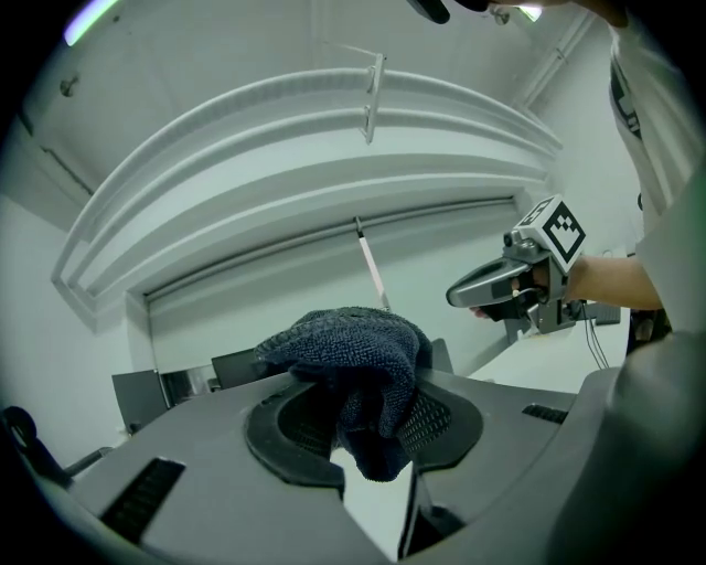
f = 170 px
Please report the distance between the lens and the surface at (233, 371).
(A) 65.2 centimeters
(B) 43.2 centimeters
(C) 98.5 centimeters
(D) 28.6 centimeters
(B) 43.2 centimeters
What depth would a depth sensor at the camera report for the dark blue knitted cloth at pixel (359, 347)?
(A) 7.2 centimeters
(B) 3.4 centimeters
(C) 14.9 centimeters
(A) 7.2 centimeters
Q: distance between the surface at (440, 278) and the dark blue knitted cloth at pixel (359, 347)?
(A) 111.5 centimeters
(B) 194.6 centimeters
(A) 111.5 centimeters
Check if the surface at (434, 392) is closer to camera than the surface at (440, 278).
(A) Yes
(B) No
(A) Yes
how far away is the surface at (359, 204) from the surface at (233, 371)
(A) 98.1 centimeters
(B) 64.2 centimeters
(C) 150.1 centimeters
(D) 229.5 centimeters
(A) 98.1 centimeters
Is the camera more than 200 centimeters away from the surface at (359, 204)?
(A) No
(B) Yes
(A) No
